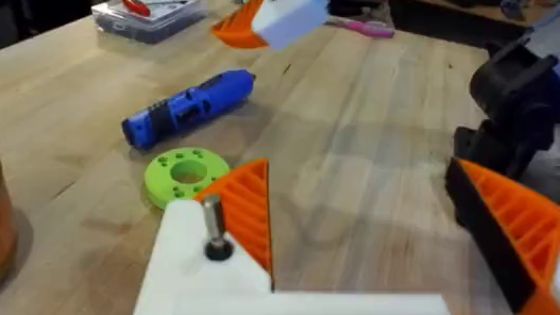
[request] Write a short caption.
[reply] A gripper with orange ribbed fingers hovers over a wooden workbench with tools and parts on it.
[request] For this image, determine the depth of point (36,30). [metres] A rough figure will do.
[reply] 2.37
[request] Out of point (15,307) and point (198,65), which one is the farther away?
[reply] point (198,65)
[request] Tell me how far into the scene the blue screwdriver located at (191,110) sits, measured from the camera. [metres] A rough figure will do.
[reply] 0.47
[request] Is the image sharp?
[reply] No, the image is somewhat blurry.
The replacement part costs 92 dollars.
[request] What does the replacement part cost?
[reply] The replacement part costs 92 dollars.
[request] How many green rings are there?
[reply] There is one green ring.
